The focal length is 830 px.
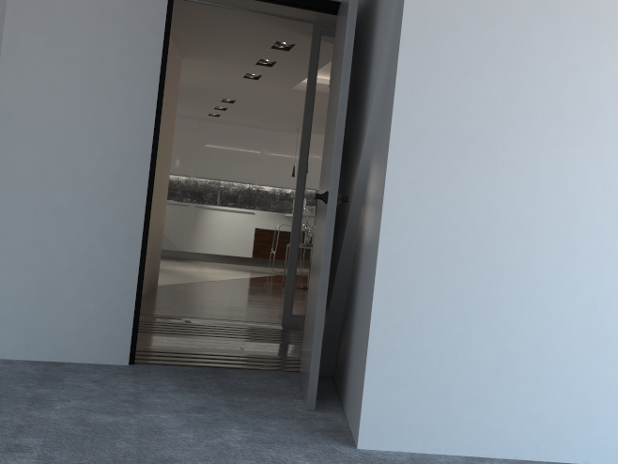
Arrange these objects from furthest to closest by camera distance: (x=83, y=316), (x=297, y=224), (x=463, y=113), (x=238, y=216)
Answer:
(x=238, y=216), (x=297, y=224), (x=83, y=316), (x=463, y=113)

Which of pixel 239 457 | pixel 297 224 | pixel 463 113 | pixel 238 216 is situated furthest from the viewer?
pixel 238 216

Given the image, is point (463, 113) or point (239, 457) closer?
point (239, 457)

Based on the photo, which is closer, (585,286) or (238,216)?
(585,286)

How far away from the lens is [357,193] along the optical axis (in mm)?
3917

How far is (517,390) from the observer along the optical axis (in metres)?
3.18

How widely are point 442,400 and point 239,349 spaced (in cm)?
232

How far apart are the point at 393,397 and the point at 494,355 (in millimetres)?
429

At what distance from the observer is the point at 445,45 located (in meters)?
3.15

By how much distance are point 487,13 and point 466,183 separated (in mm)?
666

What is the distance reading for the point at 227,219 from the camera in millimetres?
14821

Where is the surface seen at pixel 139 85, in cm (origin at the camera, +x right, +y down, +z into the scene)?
(-88, -76, 439)

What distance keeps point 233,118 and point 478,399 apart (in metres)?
11.5

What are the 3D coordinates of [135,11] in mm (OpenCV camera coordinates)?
(-892, -1143, 4375)

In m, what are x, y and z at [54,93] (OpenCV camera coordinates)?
(-1.28, -0.70, 4.30)

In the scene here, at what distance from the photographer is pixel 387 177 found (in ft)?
10.3

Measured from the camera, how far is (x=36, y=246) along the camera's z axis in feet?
14.1

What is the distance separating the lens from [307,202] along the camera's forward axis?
6.86 m

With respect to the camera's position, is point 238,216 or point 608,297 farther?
point 238,216

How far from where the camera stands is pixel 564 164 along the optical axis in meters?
3.18

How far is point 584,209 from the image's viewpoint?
3189 mm

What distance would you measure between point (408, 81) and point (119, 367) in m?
2.20

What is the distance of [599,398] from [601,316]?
0.33 metres
